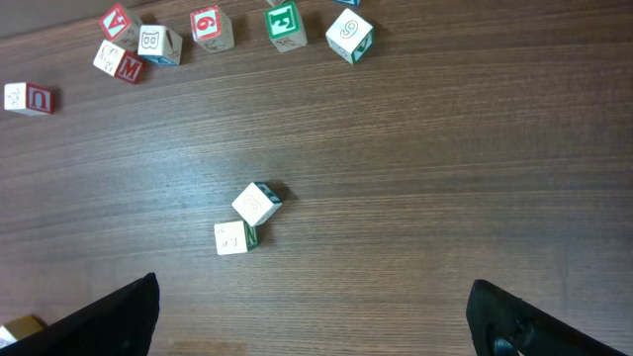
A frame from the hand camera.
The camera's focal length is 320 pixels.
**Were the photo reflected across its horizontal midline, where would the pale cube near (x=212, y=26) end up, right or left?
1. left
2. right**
1.

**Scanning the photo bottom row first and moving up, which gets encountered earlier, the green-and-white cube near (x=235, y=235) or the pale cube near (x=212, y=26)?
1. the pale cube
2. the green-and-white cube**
2.

